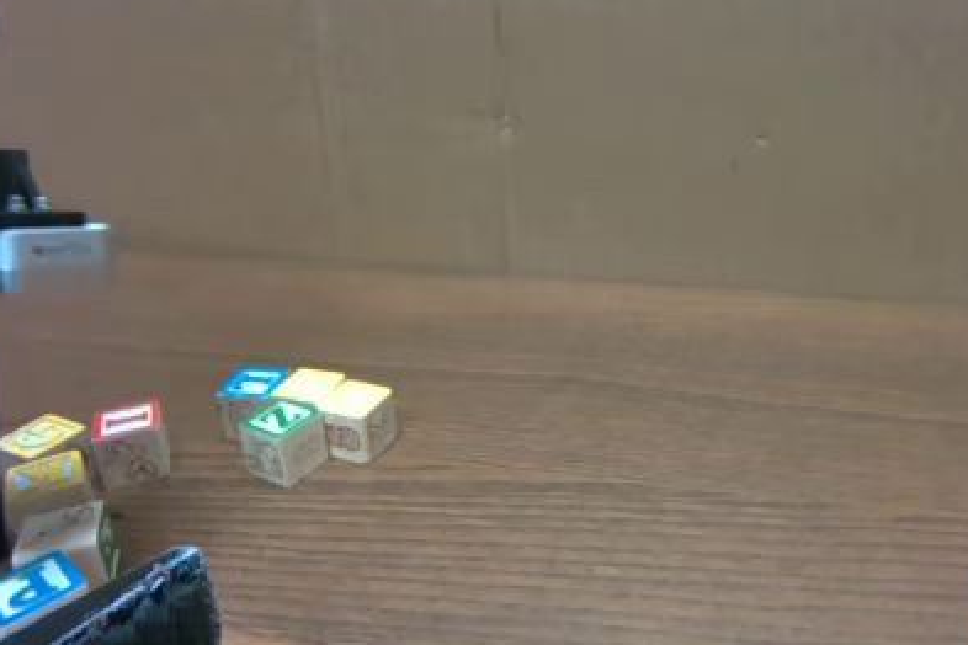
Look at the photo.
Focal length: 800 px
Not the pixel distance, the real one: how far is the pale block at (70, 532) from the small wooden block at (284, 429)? About 0.099 m.
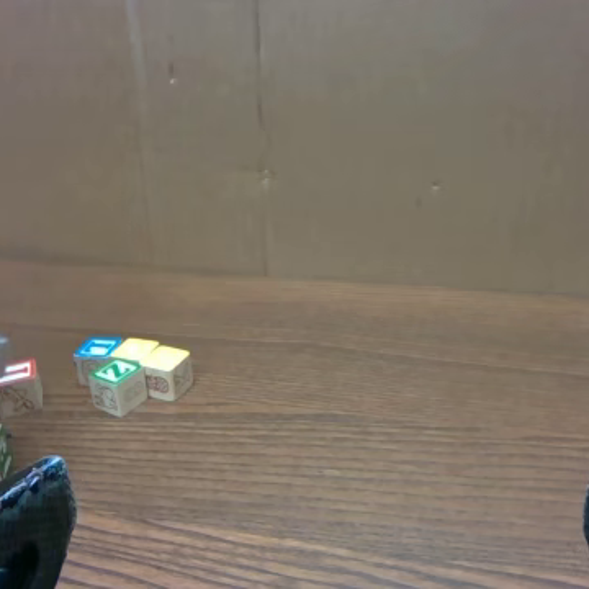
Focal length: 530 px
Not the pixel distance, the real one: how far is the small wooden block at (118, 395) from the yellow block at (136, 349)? About 0.048 m.
